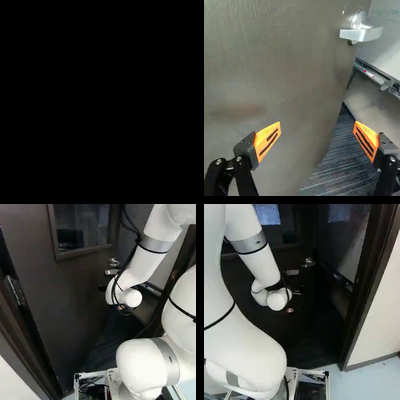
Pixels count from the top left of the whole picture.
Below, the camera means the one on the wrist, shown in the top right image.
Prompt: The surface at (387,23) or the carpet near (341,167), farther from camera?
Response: The carpet near (341,167).

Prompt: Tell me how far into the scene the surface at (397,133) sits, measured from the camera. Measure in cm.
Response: 71.6 centimeters.

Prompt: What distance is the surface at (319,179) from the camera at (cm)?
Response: 77.7 centimeters.

